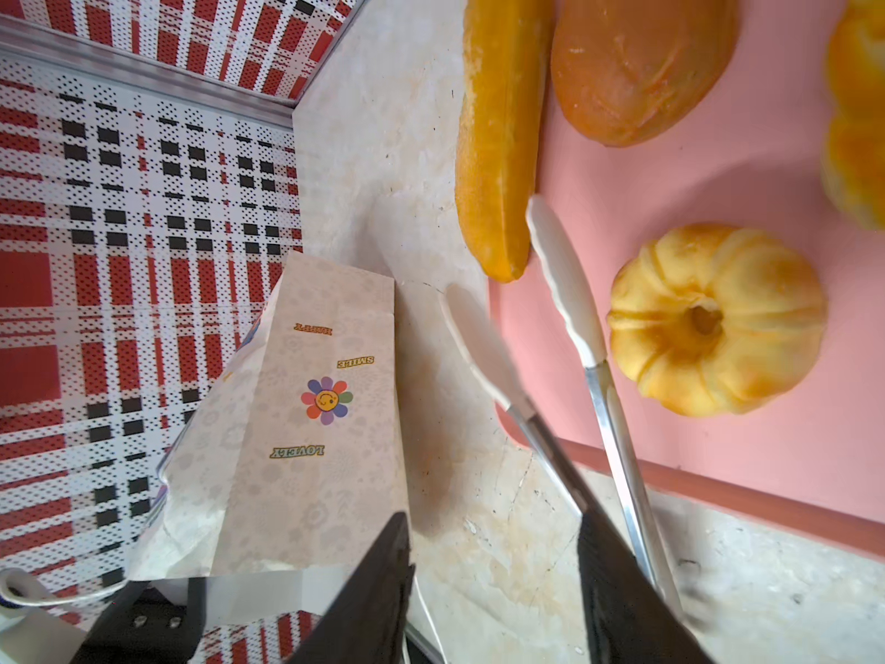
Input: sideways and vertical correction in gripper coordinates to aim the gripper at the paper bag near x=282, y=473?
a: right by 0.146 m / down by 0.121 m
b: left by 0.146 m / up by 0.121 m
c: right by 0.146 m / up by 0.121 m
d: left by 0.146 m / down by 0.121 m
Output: d
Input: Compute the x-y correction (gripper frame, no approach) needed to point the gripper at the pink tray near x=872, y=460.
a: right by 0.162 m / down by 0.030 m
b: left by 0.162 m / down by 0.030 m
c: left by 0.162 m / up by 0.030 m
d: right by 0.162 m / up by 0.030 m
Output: a
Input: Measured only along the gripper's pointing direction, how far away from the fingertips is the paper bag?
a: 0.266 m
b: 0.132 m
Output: b
